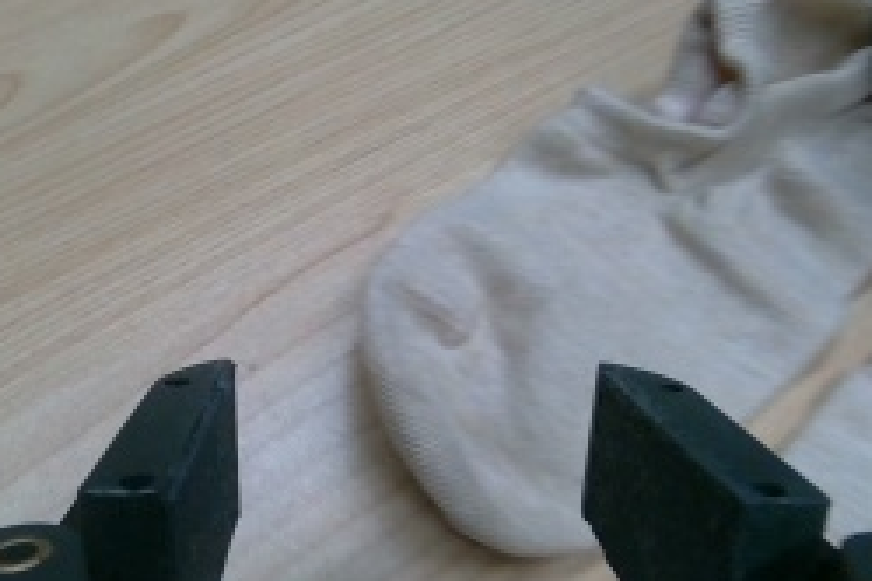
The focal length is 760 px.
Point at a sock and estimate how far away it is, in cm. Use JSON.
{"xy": [670, 236], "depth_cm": 18.0}
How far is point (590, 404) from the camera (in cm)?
14.8
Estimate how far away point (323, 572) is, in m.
0.14
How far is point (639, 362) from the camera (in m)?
0.16
